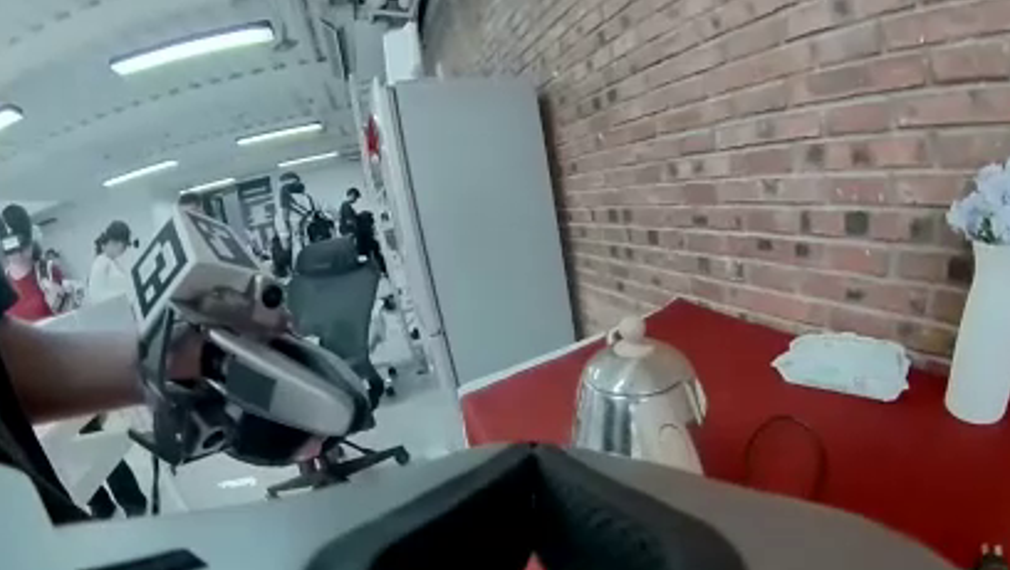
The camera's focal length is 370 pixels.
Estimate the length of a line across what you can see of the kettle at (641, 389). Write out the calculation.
Real size ≈ 11.5 cm
Edges: (580, 377), (706, 403)
Apparent size = √((706 − 580)² + (403 − 377)²) = 129 px
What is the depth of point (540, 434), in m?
0.533
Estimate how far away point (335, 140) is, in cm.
384.7
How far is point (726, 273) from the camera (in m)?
0.795
